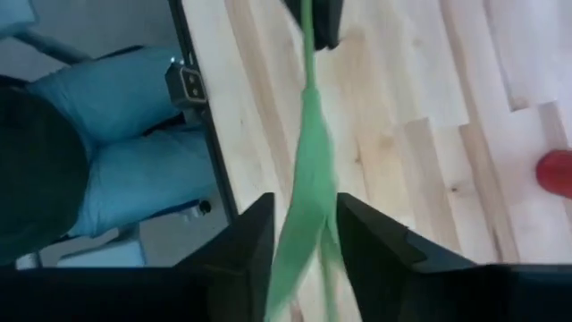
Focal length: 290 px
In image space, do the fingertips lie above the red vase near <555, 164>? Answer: no
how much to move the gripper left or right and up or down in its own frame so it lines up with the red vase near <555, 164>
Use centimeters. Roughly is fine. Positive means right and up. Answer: 28, -6
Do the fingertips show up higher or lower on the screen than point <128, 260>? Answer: higher
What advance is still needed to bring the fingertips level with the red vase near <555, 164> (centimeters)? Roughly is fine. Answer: 19
